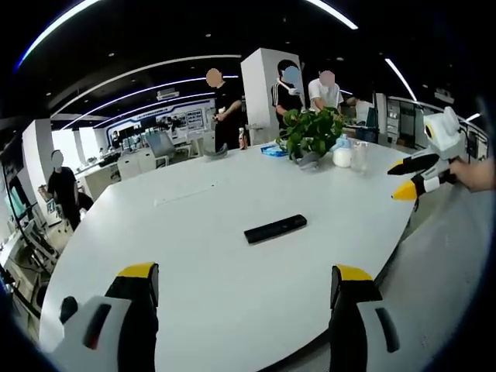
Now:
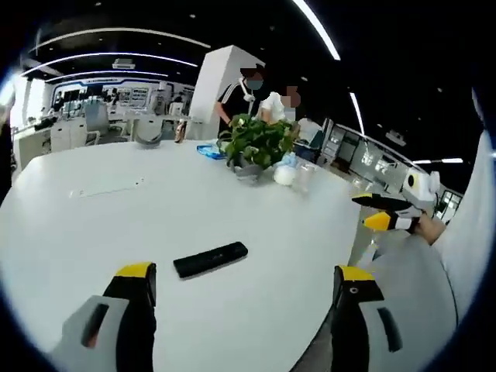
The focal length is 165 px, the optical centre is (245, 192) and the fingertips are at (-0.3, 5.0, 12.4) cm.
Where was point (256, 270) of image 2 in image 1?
[316, 235]
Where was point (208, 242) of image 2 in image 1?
[273, 218]
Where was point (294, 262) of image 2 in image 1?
[352, 227]
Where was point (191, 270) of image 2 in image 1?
[258, 237]
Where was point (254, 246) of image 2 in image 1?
[315, 218]
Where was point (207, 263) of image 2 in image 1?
[272, 232]
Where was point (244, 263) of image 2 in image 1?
[305, 230]
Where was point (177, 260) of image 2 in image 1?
[246, 231]
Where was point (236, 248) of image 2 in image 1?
[296, 219]
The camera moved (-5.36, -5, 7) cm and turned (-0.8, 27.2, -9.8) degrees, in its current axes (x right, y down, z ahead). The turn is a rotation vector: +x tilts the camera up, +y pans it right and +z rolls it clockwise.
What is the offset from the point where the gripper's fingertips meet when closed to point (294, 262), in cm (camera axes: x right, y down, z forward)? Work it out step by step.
In image 1: (352, 227)
Lens distortion: too large to triangulate
Depth by eye ≈ 33.5 cm
Right of the camera ≈ 11.1 cm
Down from the camera ≈ 15.8 cm
From the fingertips = (right, down, depth) − fingertips = (11.1, 15.8, 33.5) − (-0.3, 5.0, 12.4) = (11.4, 10.8, 21.1) cm
Between the fingers? no
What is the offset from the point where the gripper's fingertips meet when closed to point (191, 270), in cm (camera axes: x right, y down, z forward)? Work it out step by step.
In image 1: (258, 237)
Lens distortion: too large to triangulate
Depth by eye ≈ 24.5 cm
Right of the camera ≈ -9.1 cm
Down from the camera ≈ 13.2 cm
From the fingertips = (right, down, depth) − fingertips = (-9.1, 13.2, 24.5) − (-0.3, 5.0, 12.4) = (-8.8, 8.2, 12.1) cm
Between the fingers? no
